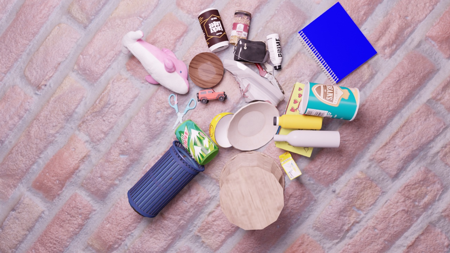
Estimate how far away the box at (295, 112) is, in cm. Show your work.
Opposite edges: (304, 84), (283, 149)
True span ≈ 22.5 cm
Apparent span = sqrt((304 - 283)^2 + (149 - 84)^2) = 68 px
Focal length ≈ 320 px
Depth = focal length * true span / apparent span = 320 * 22.5 / 68 = 105.9 cm
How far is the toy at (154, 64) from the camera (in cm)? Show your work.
Opposite edges: (122, 42), (189, 87)
True span ≈ 26.8 cm
Apparent span = sqrt((189 - 122)^2 + (87 - 42)^2) = 81 px
Depth = focal length * true span / apparent span = 320 * 26.8 / 81 = 105.9 cm
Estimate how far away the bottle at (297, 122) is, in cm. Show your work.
Opposite edges: (273, 120), (322, 123)
True span ≈ 15.2 cm
Apparent span = sqrt((322 - 273)^2 + (123 - 120)^2) = 49 px
Depth = focal length * true span / apparent span = 320 * 15.2 / 49 = 99.3 cm
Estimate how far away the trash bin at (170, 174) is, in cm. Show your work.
Opposite edges: (189, 154), (134, 210)
True span ≈ 26.4 cm
Apparent span = sqrt((189 - 134)^2 + (210 - 154)^2) = 78 px
Depth = focal length * true span / apparent span = 320 * 26.4 / 78 = 108.3 cm
